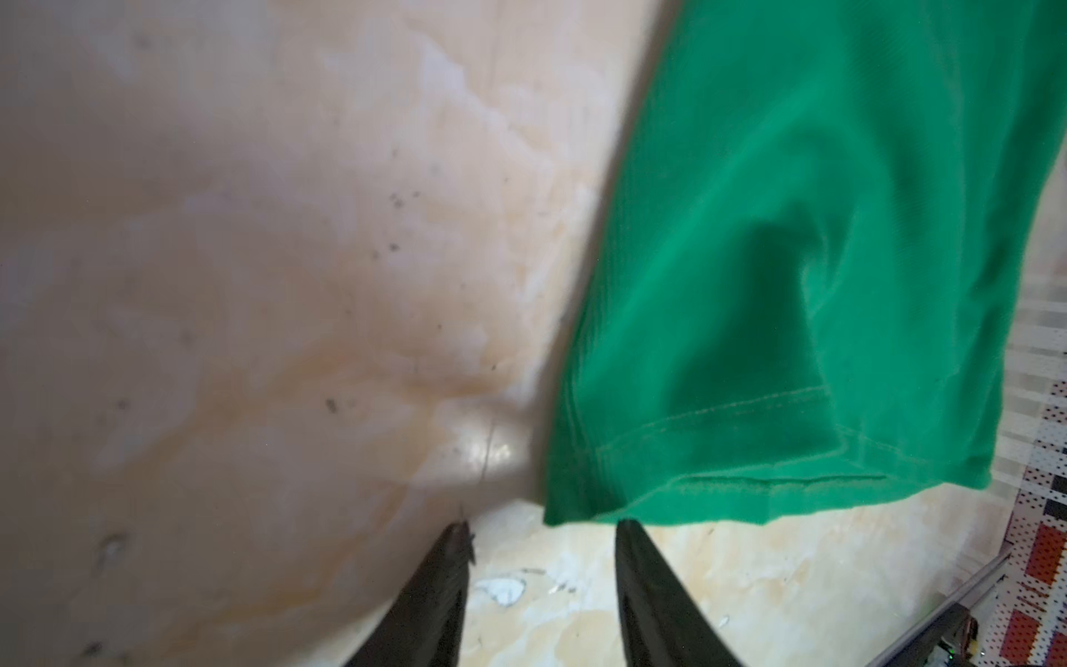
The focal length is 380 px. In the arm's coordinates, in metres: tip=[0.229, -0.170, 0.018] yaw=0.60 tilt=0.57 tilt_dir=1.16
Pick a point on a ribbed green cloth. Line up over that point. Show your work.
Ribbed green cloth: at (787, 362)
Where the gripper would land: (516, 518)
Offset right in the image ~ 0.074 m
Offset up in the image ~ 0.039 m
Image right, in the arm's axes = (cos(yaw), sin(yaw)) = (cos(0.60), sin(0.60)) = (0.825, 0.565)
Image up, in the arm's axes = (-sin(yaw), cos(yaw)) = (-0.565, 0.825)
Move = offset right * image right + offset up * image up = 0.074 * (0.825, 0.565) + 0.039 * (-0.565, 0.825) = (0.039, 0.074) m
New position = tip + move = (0.229, -0.170) + (0.039, 0.074) = (0.268, -0.096) m
Distance to move = sqrt(0.039**2 + 0.074**2) = 0.084 m
Lined up to begin with (within 0.02 m)? 0.084 >= 0.02, so no
